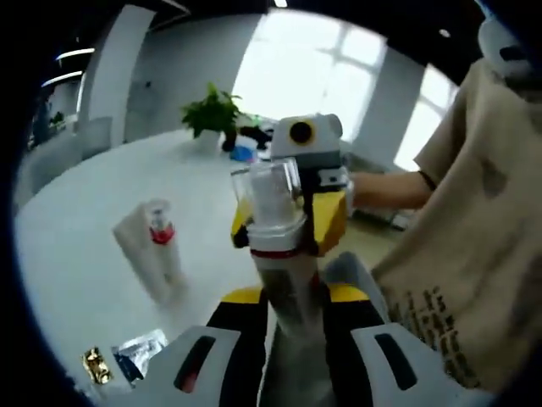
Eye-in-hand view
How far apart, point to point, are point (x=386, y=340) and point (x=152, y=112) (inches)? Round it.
around 127 inches
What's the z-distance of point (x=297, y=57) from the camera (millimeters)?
around 1603 millimeters
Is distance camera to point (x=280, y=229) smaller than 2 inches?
no
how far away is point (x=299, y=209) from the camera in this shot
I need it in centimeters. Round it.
around 9 centimeters
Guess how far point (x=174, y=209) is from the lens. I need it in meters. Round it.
around 0.44 meters
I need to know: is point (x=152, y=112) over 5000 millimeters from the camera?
no
